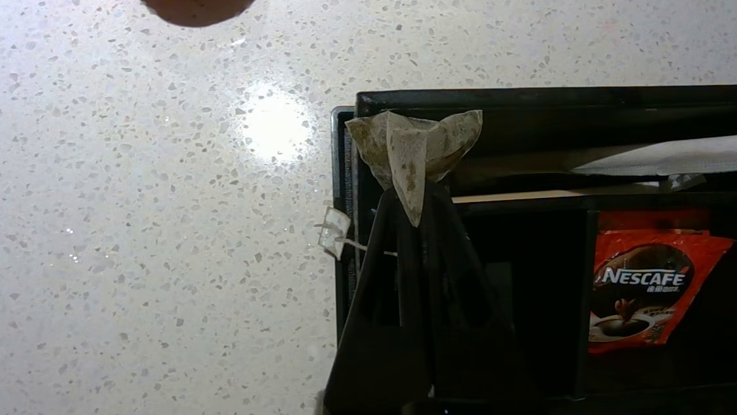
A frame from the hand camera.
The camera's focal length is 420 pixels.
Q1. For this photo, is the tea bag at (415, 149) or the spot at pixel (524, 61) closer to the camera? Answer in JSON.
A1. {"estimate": "tea bag at (415, 149)"}

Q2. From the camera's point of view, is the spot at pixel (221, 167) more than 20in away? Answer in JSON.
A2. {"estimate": false}

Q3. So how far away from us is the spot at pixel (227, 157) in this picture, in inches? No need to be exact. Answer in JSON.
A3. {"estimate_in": 9}

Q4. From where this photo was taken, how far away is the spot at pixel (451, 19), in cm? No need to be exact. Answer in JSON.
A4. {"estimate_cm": 23}

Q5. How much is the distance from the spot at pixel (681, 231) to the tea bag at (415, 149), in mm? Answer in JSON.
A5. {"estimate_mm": 133}

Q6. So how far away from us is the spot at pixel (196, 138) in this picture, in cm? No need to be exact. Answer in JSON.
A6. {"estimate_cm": 22}

